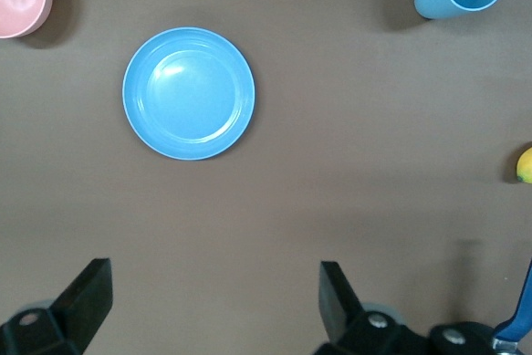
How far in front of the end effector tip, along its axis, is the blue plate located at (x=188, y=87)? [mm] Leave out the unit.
394
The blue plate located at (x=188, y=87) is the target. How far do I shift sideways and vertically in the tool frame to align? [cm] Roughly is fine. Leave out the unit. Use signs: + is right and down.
(-7, -10)
